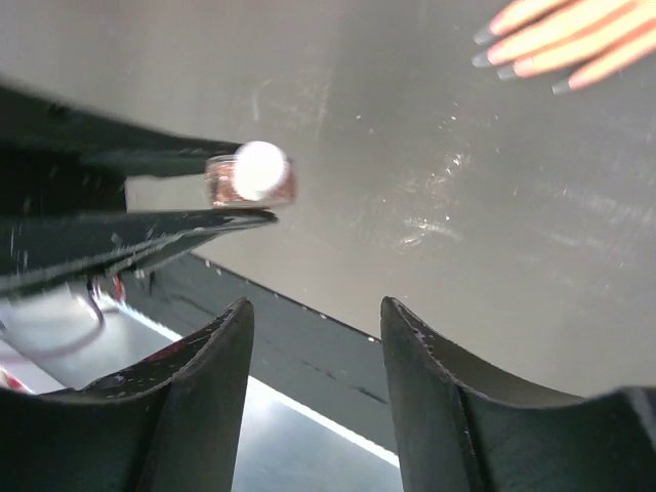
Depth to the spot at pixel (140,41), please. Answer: 16.2 in
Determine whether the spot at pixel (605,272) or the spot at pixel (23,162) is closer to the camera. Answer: The spot at pixel (23,162)
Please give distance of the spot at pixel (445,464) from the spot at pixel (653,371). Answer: 12.5 in
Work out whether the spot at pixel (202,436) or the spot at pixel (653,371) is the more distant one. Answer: The spot at pixel (653,371)
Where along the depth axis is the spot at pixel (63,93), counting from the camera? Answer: 19.0 in
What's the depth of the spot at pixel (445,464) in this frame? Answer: 2.8 in
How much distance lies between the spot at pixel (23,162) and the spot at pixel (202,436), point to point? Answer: 5.0 in
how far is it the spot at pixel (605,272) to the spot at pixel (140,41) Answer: 18.6 in
